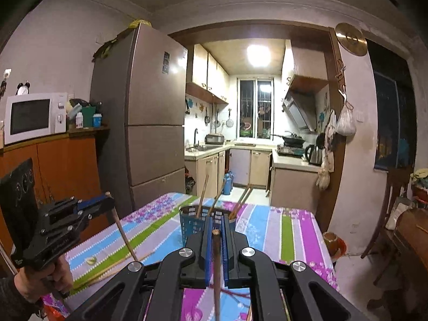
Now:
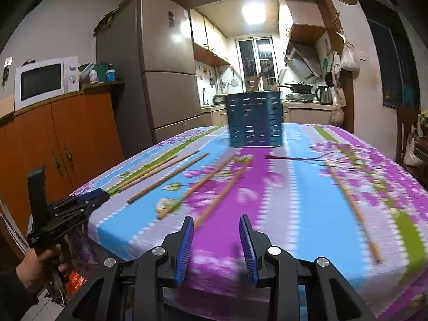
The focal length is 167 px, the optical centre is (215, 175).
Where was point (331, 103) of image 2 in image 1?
[319, 164]
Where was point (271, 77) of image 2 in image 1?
[267, 120]
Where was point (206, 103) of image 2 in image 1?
[197, 144]
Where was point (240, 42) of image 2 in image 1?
[242, 81]
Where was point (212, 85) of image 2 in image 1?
[207, 124]
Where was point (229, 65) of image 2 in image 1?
[226, 104]
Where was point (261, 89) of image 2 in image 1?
[254, 135]
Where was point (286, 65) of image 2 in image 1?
[283, 110]
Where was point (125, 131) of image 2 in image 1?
[106, 177]
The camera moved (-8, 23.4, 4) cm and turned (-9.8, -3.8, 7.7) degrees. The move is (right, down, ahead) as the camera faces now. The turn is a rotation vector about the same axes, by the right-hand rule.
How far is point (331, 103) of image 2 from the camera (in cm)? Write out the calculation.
Same point in image 1: (319, 164)
Lens distortion: too large to triangulate
Estimated depth ≈ 127.7 cm
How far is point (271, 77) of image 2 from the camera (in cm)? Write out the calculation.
Same point in image 1: (267, 120)
Lens distortion: too large to triangulate
Estimated depth ≈ 292.3 cm
